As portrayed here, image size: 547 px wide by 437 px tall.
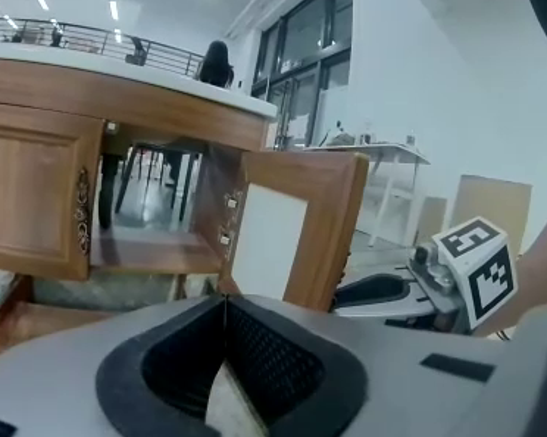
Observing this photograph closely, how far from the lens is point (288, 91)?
4.080 meters

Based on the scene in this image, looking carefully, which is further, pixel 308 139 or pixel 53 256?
pixel 308 139

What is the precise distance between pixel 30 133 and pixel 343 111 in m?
3.608

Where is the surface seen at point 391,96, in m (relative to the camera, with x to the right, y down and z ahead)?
(1.387, -1.296, 2.217)

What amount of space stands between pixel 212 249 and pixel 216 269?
0.089 meters

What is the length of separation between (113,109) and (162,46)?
6.479 m

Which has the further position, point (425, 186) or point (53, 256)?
point (425, 186)

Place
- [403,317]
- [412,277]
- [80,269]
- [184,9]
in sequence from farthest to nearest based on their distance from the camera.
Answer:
[184,9] > [80,269] > [412,277] > [403,317]

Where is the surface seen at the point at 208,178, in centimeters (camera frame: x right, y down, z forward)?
(-19.6, -11.9, 64.6)

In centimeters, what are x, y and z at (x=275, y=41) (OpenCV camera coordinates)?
(24.9, -426.2, 448.4)

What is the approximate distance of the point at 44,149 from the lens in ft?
0.699

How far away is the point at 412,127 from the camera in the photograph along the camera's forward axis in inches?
81.52

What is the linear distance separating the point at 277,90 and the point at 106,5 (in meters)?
5.193

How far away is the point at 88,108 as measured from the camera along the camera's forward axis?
0.231 meters

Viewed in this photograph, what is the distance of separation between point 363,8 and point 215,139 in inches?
143.59

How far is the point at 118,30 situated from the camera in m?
3.585

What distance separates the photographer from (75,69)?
0.200 metres

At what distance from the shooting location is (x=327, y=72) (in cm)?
339.6

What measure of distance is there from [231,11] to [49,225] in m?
6.867

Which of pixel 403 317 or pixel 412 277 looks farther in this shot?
pixel 412 277

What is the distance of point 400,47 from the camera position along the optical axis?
204.0 centimetres

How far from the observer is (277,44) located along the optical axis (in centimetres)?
437.3

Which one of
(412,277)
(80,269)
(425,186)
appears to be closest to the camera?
(412,277)
